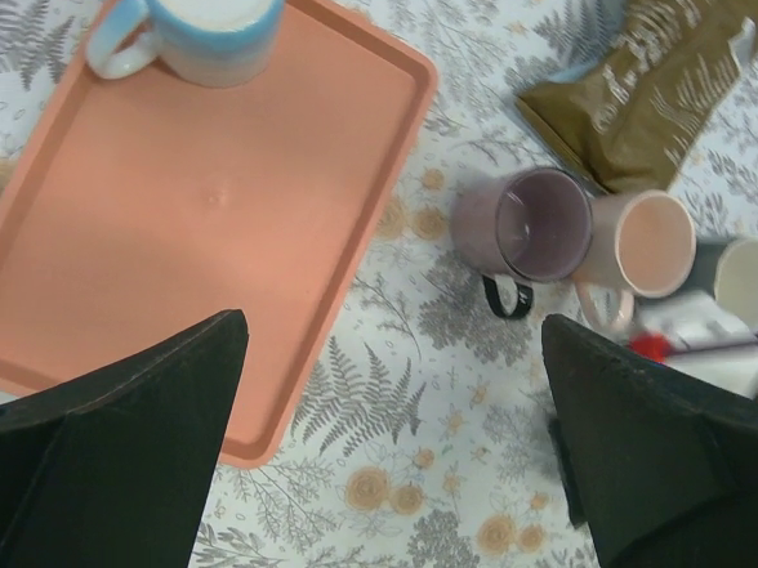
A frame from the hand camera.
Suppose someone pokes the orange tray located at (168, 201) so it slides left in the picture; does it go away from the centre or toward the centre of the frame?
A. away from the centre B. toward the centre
A.
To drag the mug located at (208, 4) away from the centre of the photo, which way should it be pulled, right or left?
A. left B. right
A.
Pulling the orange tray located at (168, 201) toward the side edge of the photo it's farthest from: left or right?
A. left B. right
B.
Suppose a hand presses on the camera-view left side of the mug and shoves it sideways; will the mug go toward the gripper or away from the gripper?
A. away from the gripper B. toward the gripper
B.
